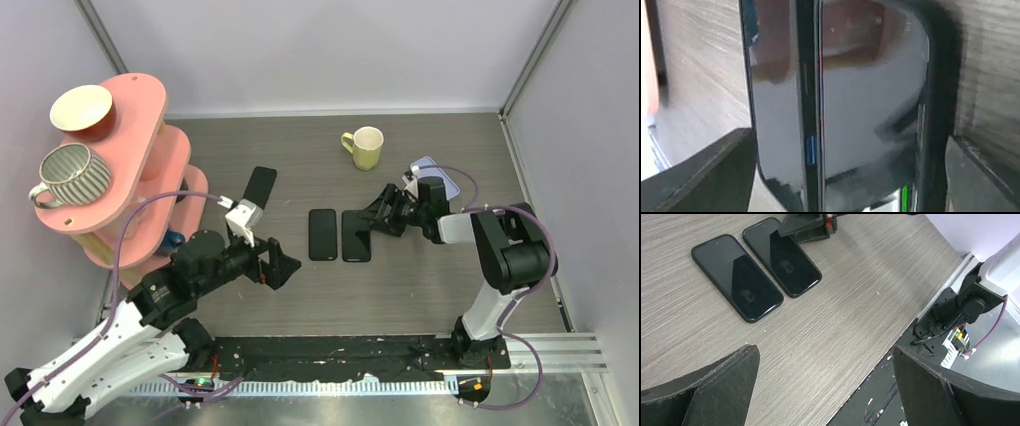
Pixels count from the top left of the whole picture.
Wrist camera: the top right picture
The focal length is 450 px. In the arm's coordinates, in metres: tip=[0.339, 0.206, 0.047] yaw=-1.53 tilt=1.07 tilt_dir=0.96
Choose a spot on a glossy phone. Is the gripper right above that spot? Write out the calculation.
Glossy phone: at (873, 159)
Where the gripper would land: (901, 129)
Offset right in the picture ≈ -0.018 m
Offset up in the picture ≈ -0.019 m
Picture right, in the arm's axes = (cos(yaw), sin(yaw)) = (cos(-1.53), sin(-1.53)) = (0.041, -0.999)
Picture up, in the arm's axes = (-sin(yaw), cos(yaw)) = (0.999, 0.041)
Move = offset right × picture right + offset up × picture up = -0.018 × (0.041, -0.999) + (-0.019) × (0.999, 0.041) = (-0.020, 0.017) m
Target = tip + move = (0.339, 0.206) + (-0.020, 0.017) = (0.319, 0.223) m
Distance to move = √((-0.020)² + 0.017²) = 0.026 m
Lined up (within 0.02 m)? 0.026 ≥ 0.02, so no
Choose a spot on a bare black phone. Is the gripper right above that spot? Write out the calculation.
Bare black phone: at (776, 91)
Where the gripper would land: (901, 129)
Offset right in the picture ≈ -0.105 m
Offset up in the picture ≈ -0.013 m (measured parallel to the ground, though from here the point appears above the landing spot)
Picture right, in the arm's axes = (cos(yaw), sin(yaw)) = (cos(-1.53), sin(-1.53)) = (0.041, -0.999)
Picture up, in the arm's axes = (-sin(yaw), cos(yaw)) = (0.999, 0.041)
Move = offset right × picture right + offset up × picture up = -0.105 × (0.041, -0.999) + (-0.013) × (0.999, 0.041) = (-0.017, 0.104) m
Target = tip + move = (0.339, 0.206) + (-0.017, 0.104) = (0.322, 0.310) m
Distance to move = √((-0.017)² + 0.104²) = 0.105 m
Lined up (within 0.02 m)? 0.105 ≥ 0.02, so no
